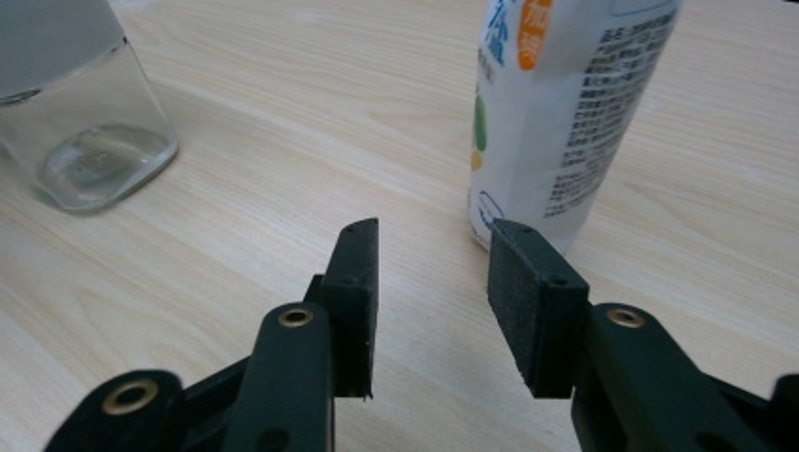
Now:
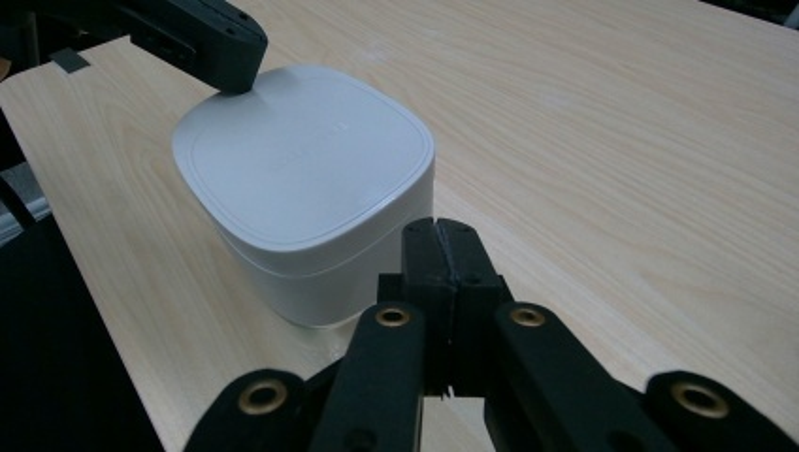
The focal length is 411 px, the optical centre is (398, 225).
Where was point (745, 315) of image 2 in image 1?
[452, 125]
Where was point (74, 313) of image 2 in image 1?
out of view
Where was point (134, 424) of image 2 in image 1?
out of view
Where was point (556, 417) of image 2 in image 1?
on the gripper
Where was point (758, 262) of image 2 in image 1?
[466, 92]
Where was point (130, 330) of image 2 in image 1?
out of view
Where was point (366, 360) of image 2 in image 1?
on the gripper
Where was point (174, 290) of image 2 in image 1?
out of view
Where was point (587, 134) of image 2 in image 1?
[335, 33]
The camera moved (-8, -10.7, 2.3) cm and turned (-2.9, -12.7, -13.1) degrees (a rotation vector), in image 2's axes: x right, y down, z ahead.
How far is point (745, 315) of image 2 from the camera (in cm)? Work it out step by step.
Match in image 1: (452, 125)
Lens distortion: small
Corrected for the turn = (452, 125) rotated by (2.9, 12.7, 13.1) degrees = (576, 123)
Shift in y = 123 - 315 = -192 px
Pixels from centre = 123 - 225 = -102 px
Depth = (focal length * move down - pixels from centre * move ahead) / shift = (411 * (-10.7) - (-102) * 2.3) / (-192) = (-4397.7 - (-234.6)) / (-192) = -4163.1 / (-192) = 21.7 cm
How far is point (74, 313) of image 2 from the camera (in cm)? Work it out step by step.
Match in image 1: out of view, so can't triangulate
Depth by eye ≈ 30.2 cm
